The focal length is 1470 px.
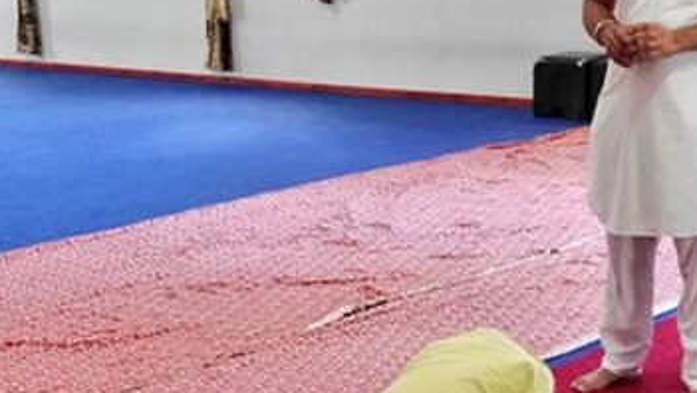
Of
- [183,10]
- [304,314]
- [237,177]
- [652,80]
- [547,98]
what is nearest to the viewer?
[652,80]

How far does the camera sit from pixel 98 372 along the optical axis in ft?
13.1

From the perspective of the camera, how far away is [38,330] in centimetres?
443

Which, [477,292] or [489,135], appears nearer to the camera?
[477,292]

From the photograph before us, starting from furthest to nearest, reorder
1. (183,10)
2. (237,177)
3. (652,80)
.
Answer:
(183,10), (237,177), (652,80)

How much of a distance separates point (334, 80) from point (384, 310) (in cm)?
600

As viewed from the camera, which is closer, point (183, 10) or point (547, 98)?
point (547, 98)

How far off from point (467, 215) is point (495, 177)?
2.86 ft

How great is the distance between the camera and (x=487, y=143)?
790cm

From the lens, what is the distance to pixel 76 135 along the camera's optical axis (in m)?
8.57

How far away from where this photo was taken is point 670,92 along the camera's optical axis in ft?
11.2

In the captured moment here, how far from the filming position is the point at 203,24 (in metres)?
11.2

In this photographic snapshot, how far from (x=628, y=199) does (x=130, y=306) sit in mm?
1863

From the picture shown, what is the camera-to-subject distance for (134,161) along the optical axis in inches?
299

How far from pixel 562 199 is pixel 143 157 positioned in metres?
2.49

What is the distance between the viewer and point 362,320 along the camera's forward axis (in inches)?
175

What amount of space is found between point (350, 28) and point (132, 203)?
4.05 m

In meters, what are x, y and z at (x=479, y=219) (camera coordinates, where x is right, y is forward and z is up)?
(0.53, 5.89, -0.09)

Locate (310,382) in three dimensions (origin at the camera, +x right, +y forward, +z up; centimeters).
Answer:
(-10, 387, -49)

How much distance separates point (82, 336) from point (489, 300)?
126 cm

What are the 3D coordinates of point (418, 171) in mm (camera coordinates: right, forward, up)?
(332, 6997, 117)

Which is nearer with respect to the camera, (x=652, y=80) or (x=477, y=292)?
(x=652, y=80)

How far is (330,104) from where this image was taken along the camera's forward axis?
9.76 m
